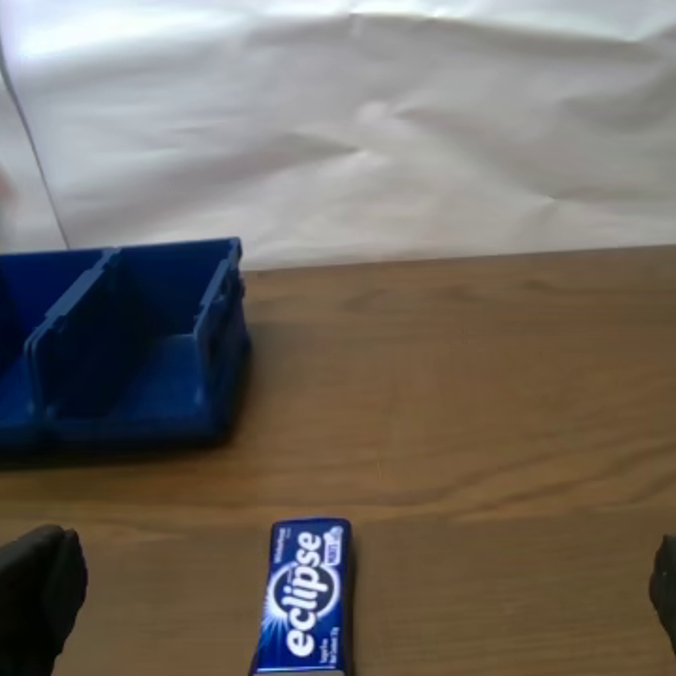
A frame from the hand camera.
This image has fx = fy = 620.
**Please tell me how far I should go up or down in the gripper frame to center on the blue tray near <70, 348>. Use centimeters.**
down by 10.6

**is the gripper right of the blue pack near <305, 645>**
yep

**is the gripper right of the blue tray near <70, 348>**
yep

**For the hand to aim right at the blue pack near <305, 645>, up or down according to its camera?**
down

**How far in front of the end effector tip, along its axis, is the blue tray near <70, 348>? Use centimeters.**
25.2

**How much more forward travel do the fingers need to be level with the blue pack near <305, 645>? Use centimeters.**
8.2

